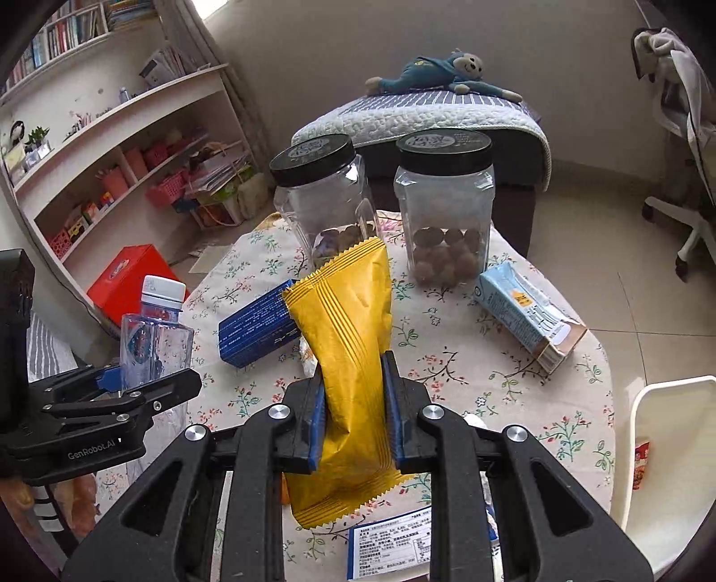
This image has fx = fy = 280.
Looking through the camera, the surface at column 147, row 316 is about 136 mm away.
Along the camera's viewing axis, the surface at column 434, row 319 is 277 mm out.
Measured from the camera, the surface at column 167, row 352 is 132 mm away.
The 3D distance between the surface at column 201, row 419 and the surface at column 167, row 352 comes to 182 mm.
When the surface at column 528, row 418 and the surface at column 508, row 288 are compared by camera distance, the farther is the surface at column 508, row 288.
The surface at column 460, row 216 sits 236 mm from the camera.
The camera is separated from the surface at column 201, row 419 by 259 mm.
